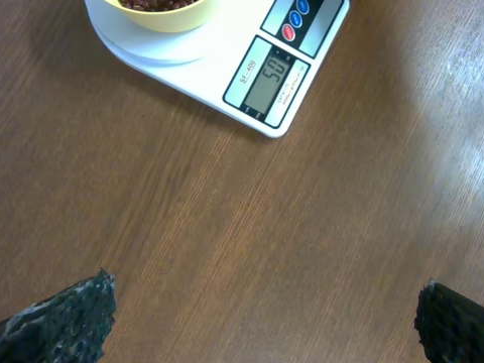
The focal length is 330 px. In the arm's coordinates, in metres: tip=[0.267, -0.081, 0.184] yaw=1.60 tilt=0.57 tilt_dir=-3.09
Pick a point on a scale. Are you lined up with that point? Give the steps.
Scale: pixel (243, 62)
Where the gripper would land: (272, 246)
Offset right in the picture ≈ -0.026 m
Offset up in the picture ≈ 0.160 m
Picture right, in the arm's axes = (cos(yaw), sin(yaw)) = (cos(1.60), sin(1.60)) = (-0.029, 1.000)
Picture up, in the arm's axes = (-sin(yaw), cos(yaw)) = (-1.000, -0.029)
Move = offset right · picture right + offset up · picture up = -0.026 · (-0.029, 1.000) + 0.160 · (-1.000, -0.029) = (-0.159, -0.031) m
Target = tip + move = (0.267, -0.081) + (-0.159, -0.031) = (0.108, -0.112) m
Length of the move = √((-0.159)² + (-0.031)²) = 0.162 m
Lined up (within 0.02 m)? 0.162 ≥ 0.02, so no
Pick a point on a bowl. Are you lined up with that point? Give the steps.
Bowl: pixel (177, 20)
Where the gripper would land: (272, 246)
Offset right in the picture ≈ -0.070 m
Offset up in the picture ≈ 0.166 m
Picture right, in the arm's axes = (cos(yaw), sin(yaw)) = (cos(1.60), sin(1.60)) = (-0.029, 1.000)
Picture up, in the arm's axes = (-sin(yaw), cos(yaw)) = (-1.000, -0.029)
Move = offset right · picture right + offset up · picture up = -0.070 · (-0.029, 1.000) + 0.166 · (-1.000, -0.029) = (-0.164, -0.075) m
Target = tip + move = (0.267, -0.081) + (-0.164, -0.075) = (0.103, -0.156) m
Length of the move = √((-0.164)² + (-0.075)²) = 0.180 m
Lined up (within 0.02 m)? 0.180 ≥ 0.02, so no
